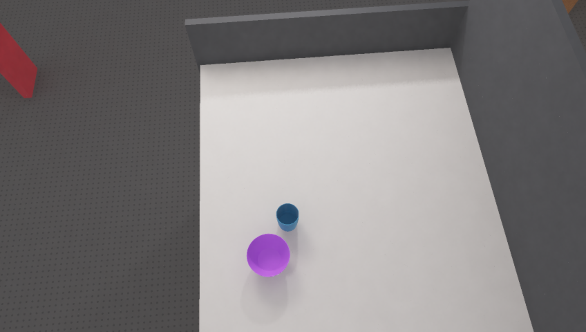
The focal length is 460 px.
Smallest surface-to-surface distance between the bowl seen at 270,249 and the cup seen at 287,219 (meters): 0.027
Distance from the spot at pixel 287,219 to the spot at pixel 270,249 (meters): 0.086
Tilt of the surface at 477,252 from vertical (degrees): 90
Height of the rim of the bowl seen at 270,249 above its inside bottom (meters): 0.045
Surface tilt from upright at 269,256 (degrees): 90
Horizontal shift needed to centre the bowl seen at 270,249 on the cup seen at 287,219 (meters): 0.104
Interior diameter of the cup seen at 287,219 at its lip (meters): 0.052
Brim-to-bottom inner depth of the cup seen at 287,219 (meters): 0.059
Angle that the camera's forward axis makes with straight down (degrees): 25
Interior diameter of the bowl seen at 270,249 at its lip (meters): 0.098
